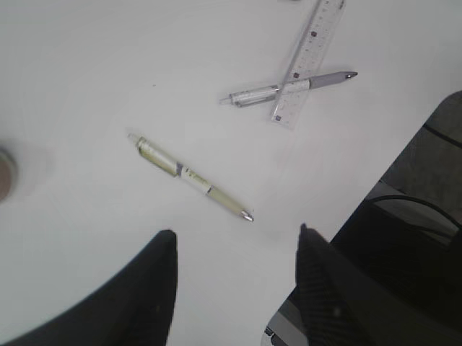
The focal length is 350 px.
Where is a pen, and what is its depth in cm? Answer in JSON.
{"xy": [148, 149], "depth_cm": 34.5}
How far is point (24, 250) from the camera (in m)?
0.34
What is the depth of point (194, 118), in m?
0.36
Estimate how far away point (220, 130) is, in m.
0.36
